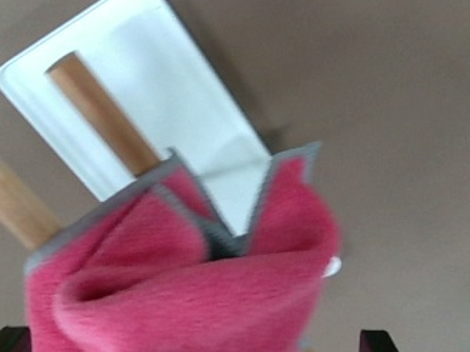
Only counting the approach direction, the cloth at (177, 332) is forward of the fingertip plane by 3 centimetres.
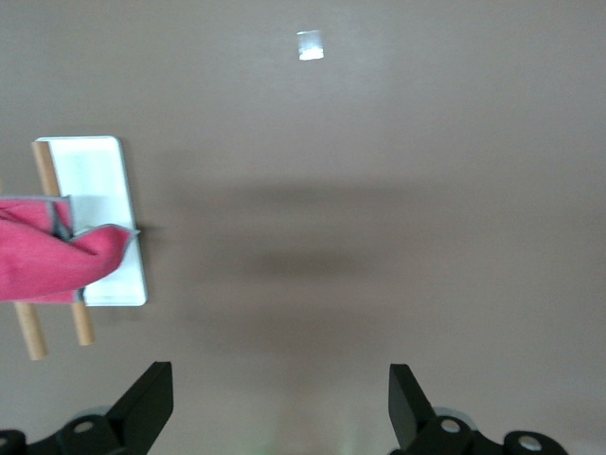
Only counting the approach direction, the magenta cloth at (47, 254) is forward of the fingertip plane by 20 centimetres.
